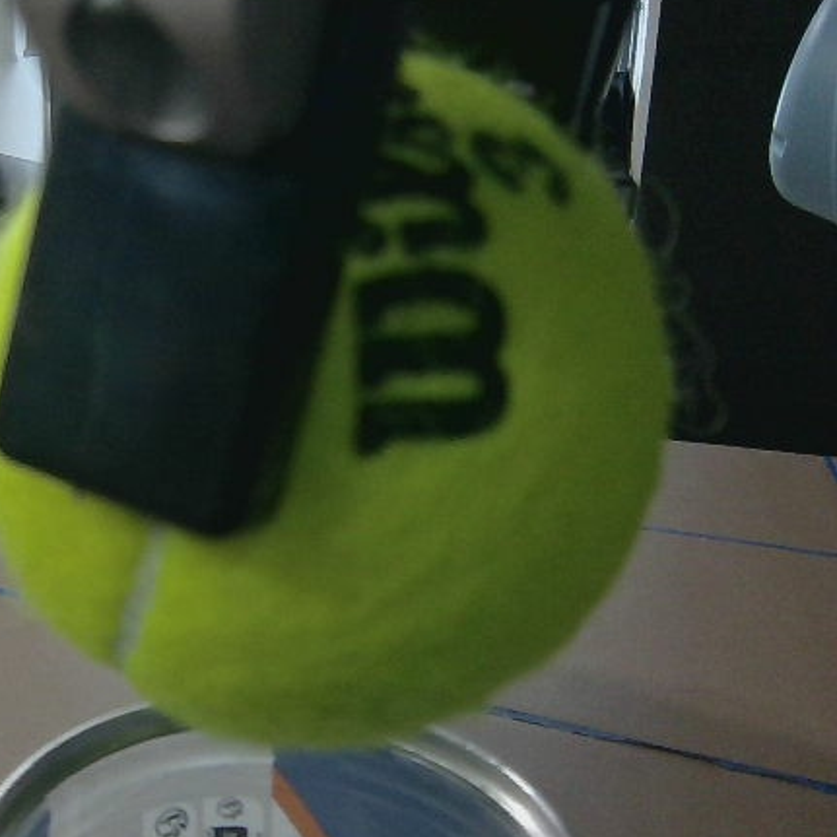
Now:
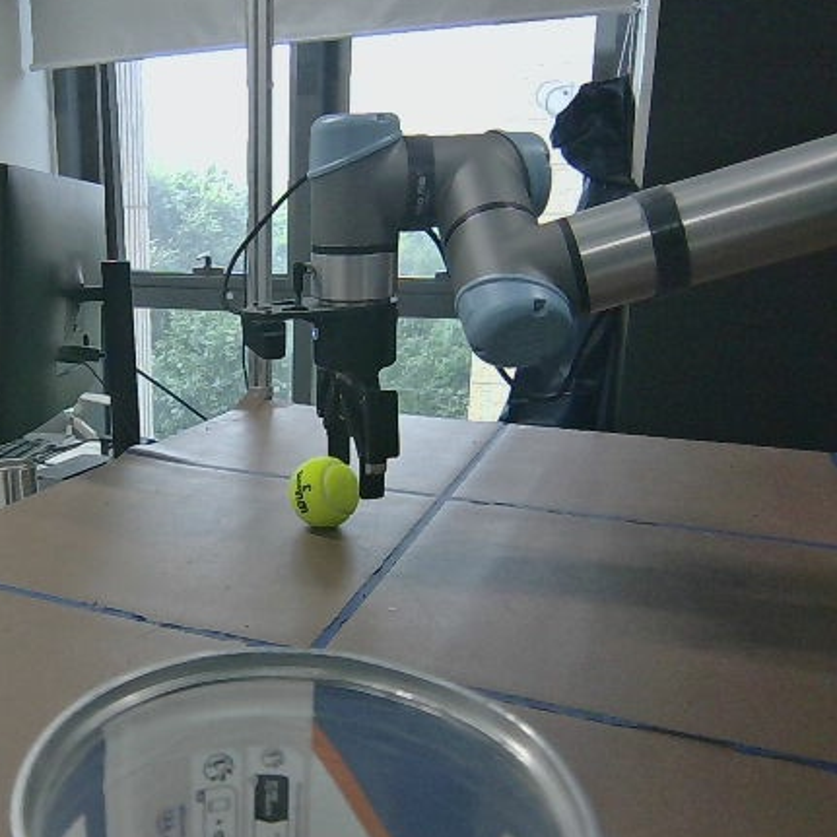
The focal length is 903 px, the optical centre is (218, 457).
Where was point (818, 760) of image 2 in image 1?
[807, 779]
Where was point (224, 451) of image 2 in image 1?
hidden
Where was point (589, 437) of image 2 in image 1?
hidden
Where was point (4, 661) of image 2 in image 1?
out of view
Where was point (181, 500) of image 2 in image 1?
hidden
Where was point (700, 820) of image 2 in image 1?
out of view
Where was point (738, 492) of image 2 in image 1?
[731, 496]
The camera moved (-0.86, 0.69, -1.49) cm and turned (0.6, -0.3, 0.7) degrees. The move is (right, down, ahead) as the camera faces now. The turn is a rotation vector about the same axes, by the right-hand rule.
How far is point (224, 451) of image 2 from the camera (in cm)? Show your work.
Same point in image 1: hidden, so can't triangulate
Estimated depth: about 115.7 cm
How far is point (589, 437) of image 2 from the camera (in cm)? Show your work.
Same point in image 1: hidden, so can't triangulate
Estimated depth: about 121.2 cm
